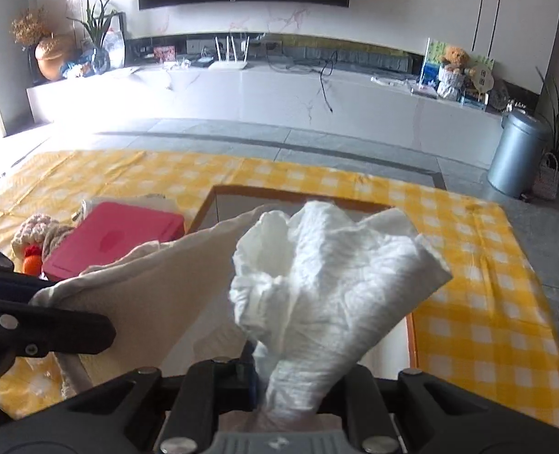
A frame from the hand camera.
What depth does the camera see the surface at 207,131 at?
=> 68.0 in
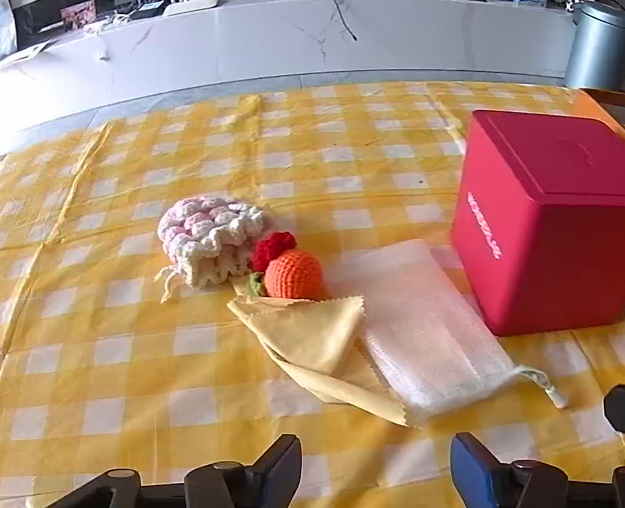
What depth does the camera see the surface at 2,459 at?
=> 10.1 in
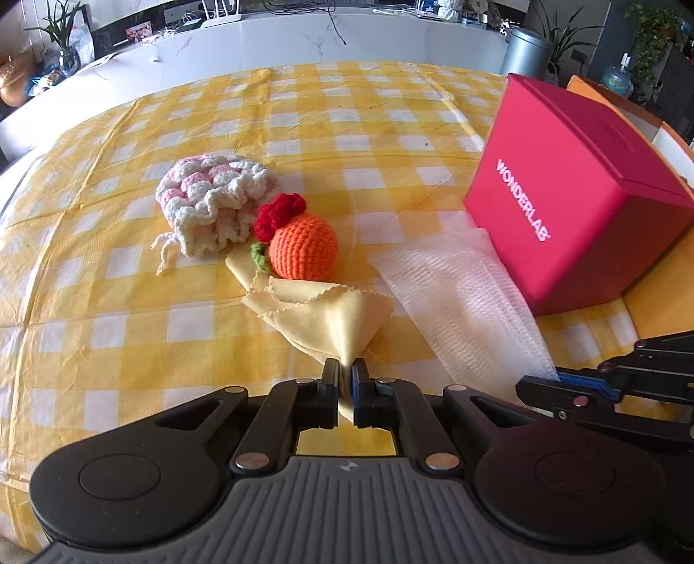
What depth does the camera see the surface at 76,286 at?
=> 7.3 in
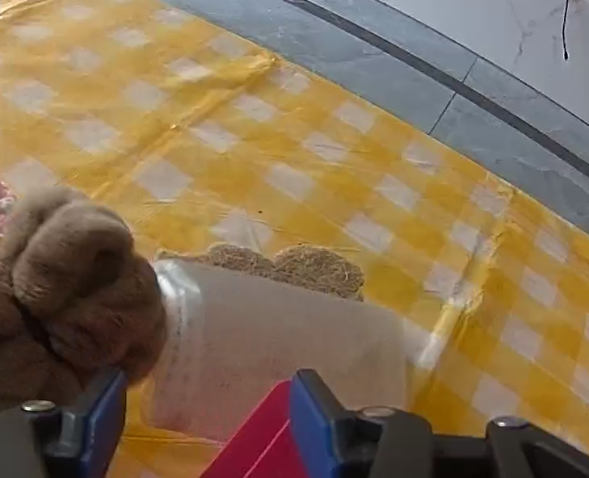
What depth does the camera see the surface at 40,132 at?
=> 14.9 in
